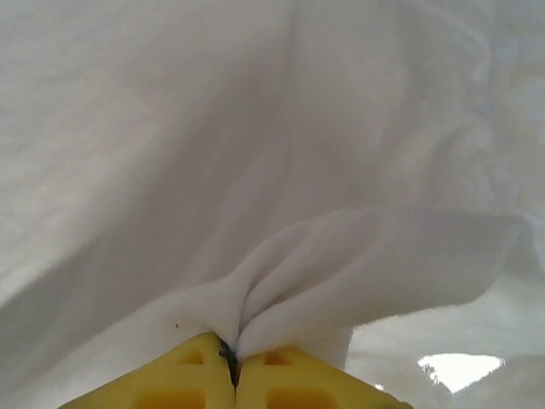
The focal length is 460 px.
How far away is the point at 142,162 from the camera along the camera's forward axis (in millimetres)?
225

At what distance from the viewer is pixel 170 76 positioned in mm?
223

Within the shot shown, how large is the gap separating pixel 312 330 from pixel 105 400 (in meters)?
0.047

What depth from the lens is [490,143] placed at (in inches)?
8.59

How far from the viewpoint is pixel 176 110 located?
22.3 centimetres

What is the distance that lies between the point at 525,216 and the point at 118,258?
0.640ft

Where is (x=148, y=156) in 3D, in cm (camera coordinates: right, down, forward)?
(-6.2, -2.4, 22.4)

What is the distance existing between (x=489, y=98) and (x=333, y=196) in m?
0.084

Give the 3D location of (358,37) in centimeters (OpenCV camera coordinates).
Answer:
(4.0, -7.9, 21.9)

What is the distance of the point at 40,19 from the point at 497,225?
0.243 metres

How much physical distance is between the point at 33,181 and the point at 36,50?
0.223 ft

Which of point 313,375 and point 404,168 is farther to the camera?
point 404,168

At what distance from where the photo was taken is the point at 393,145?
0.721 feet

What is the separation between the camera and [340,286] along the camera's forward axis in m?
0.112

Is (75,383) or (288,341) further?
(75,383)

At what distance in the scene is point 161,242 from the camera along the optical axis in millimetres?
226

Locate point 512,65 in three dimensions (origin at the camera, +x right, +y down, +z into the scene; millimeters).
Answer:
(110, -64, 217)

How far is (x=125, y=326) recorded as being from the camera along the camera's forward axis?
0.226m

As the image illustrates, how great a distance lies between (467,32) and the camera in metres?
0.217

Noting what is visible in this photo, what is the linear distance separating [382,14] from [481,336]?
15.6 centimetres
